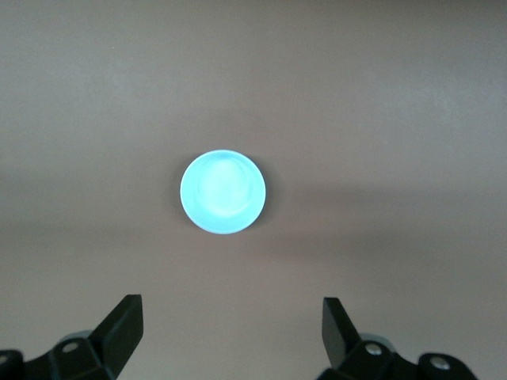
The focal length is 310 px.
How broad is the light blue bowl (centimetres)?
12.2
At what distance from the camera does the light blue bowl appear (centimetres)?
47.4
